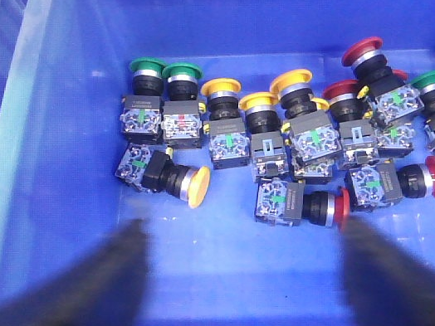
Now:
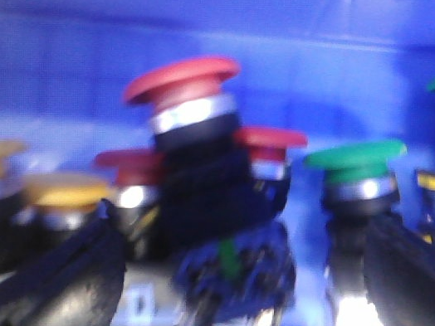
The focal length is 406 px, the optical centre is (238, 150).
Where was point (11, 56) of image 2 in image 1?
[270, 70]
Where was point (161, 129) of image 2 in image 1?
[361, 62]
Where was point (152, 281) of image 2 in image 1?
[360, 125]
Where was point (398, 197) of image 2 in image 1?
out of view
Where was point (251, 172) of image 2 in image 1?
[394, 73]
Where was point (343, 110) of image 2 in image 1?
[414, 72]
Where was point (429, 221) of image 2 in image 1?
out of view
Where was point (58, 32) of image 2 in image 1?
[288, 59]
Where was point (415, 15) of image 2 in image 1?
out of view
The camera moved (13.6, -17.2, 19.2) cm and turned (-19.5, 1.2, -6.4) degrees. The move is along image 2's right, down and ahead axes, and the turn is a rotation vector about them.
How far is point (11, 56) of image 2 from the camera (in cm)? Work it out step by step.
Match in image 1: (270, 70)
Lens distortion: small
Without the rotation = (270, 70) rotated by (19.5, -1.2, 6.4) degrees = (284, -85)
Parallax in x = 284 - 11 = 273 px
Pixels from centre = 284 - 238 = 46 px
Depth = (focal length · move right - pixels from centre · move ahead) / parallax = (406 · 13.6 - 46 · 19.2) / 273 = (5521.6 - 883.2) / 273 = 4638.4 / 273 = 17.0 cm
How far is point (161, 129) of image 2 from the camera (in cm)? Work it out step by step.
Match in image 1: (361, 62)
Lens distortion: small
Without the rotation = (361, 62) rotated by (19.5, -1.2, 6.4) degrees = (387, -82)
Parallax in x = 387 - 161 = 226 px
Pixels from centre = 387 - 238 = 149 px
Depth = (focal length · move right - pixels from centre · move ahead) / parallax = (406 · 13.6 - 149 · 19.2) / 226 = (5521.6 - 2860.8) / 226 = 2660.8 / 226 = 11.8 cm
